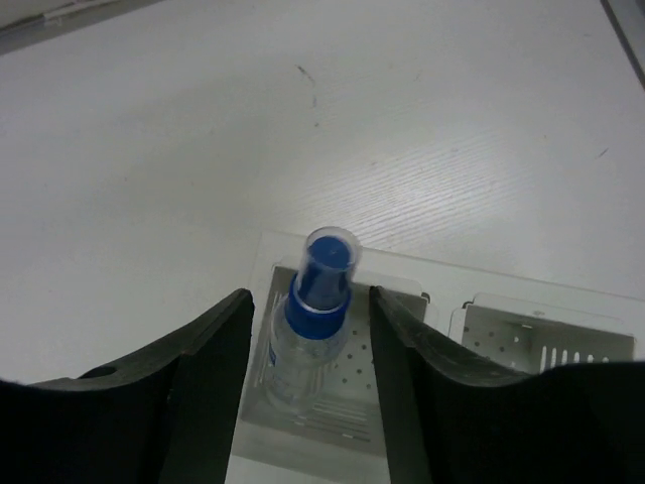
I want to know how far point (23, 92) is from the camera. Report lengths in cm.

Approximately 37.1cm.

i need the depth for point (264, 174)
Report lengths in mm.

That's 334mm.

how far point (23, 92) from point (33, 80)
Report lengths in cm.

I get 1.5cm.

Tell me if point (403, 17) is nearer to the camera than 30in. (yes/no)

yes

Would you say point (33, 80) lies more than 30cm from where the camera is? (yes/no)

yes

